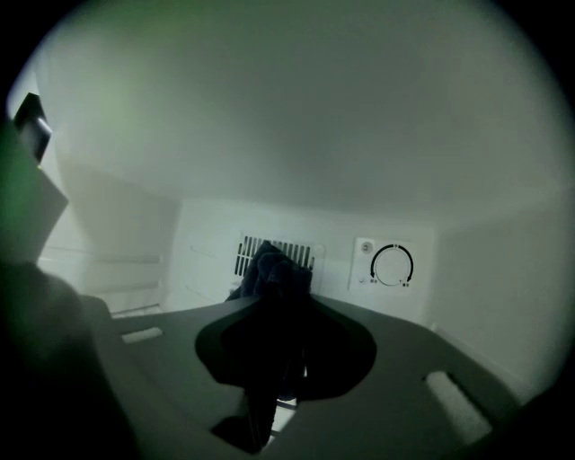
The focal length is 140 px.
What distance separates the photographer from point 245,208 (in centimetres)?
15.1

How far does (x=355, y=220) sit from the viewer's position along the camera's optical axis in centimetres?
12.2

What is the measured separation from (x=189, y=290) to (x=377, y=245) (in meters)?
0.243

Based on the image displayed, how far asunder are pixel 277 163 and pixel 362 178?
0.056m

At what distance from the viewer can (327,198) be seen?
11.0cm

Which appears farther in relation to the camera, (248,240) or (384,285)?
(248,240)

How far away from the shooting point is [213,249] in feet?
0.517

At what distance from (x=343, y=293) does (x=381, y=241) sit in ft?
0.200

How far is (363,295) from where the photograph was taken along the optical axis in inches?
4.38

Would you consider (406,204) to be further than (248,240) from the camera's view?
No

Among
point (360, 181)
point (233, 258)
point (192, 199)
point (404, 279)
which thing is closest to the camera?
point (360, 181)

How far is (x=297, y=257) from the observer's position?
13.2 centimetres

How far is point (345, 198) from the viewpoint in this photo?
0.104 metres

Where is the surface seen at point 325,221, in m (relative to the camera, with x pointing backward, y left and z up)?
(-0.129, -0.034, 0.006)

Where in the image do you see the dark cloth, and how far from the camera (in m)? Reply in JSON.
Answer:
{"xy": [269, 269], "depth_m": 0.102}

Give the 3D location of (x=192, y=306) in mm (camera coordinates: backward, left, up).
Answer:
(-151, 139, -113)

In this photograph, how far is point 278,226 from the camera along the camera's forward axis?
14.1cm

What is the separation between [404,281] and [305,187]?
129 mm
